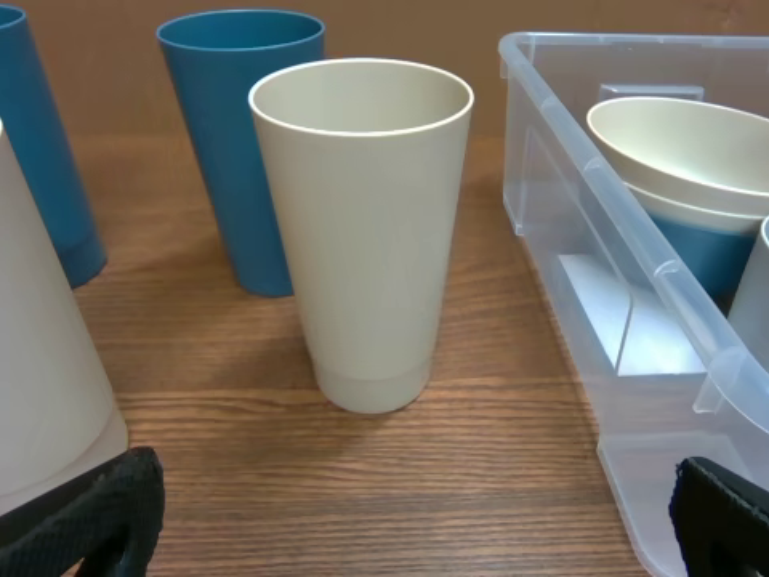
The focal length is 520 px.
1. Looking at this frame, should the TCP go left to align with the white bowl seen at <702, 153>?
No
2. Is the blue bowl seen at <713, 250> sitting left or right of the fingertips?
Right
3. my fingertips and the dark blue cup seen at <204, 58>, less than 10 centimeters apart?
No
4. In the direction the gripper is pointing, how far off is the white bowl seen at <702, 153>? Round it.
14 inches
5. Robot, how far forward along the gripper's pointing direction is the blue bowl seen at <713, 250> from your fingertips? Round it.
9 inches
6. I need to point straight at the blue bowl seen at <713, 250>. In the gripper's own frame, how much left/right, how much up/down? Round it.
Right by 7 inches and down by 2 inches
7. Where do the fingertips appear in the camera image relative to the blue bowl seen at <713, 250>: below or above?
Below
